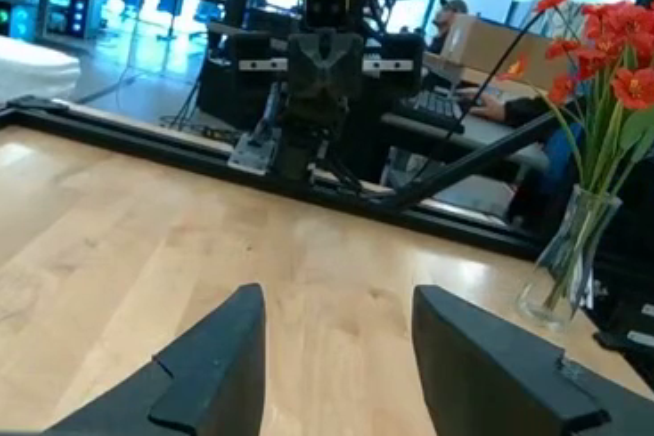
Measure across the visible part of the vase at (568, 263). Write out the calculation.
Actual size ≈ 14.5 cm
Edges: (538, 322), (605, 194)
Size in the image = √((605 - 538)² + (322 - 194)²) = 144 px
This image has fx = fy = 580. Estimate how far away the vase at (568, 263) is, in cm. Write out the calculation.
Distance from the camera = focal length · actual size / size in the image = 580 · 14.5 / 144 = 58.4 cm
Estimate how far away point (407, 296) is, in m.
0.566
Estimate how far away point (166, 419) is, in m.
0.060
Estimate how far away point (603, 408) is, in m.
0.061
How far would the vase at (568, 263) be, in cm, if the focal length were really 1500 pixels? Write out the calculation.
Distance from the camera = focal length · actual size / size in the image = 1500 · 14.5 / 144 = 151.0 cm
